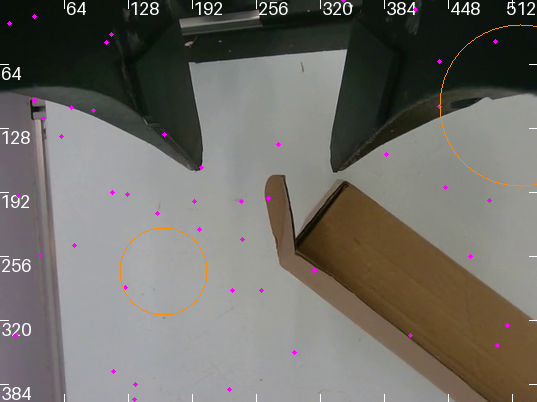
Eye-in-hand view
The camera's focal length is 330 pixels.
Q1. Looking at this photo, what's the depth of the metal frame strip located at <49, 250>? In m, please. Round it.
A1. ~0.47 m

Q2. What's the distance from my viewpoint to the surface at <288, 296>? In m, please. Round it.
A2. ~0.39 m

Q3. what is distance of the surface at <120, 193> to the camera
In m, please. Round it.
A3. ~0.43 m

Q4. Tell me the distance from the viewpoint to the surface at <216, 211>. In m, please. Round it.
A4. ~0.40 m

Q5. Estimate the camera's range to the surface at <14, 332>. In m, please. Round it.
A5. ~0.47 m

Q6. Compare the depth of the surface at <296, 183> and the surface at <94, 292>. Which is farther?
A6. the surface at <94, 292>

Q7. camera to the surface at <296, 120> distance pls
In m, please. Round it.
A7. ~0.37 m

